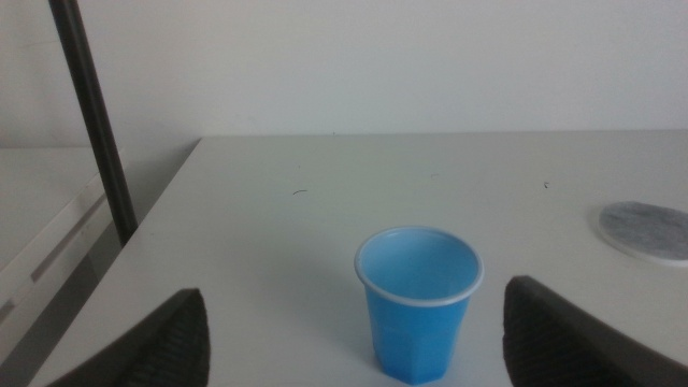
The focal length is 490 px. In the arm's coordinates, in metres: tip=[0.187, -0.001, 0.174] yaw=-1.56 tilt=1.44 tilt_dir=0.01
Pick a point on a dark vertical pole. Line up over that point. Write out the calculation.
Dark vertical pole: pixel (95, 118)
Going straight down, the gripper lands: below the picture
Gap right in the picture ≈ -0.217 m
Gap up in the picture ≈ 0.313 m
Picture right, in the arm's axes = (cos(yaw), sin(yaw)) = (cos(-1.56), sin(-1.56)) = (0.011, -1.000)
Picture up, in the arm's axes = (-sin(yaw), cos(yaw)) = (1.000, 0.011)
Move = gap right × picture right + gap up × picture up = -0.217 × (0.011, -1.000) + 0.313 × (1.000, 0.011) = (0.311, 0.220) m
Goal = tip + move = (0.187, -0.001) + (0.311, 0.220) = (0.498, 0.219) m
Distance to move = √(0.311² + 0.220²) = 0.381 m
Lined up already (within 0.02 m)? 0.381 ≥ 0.02, so no
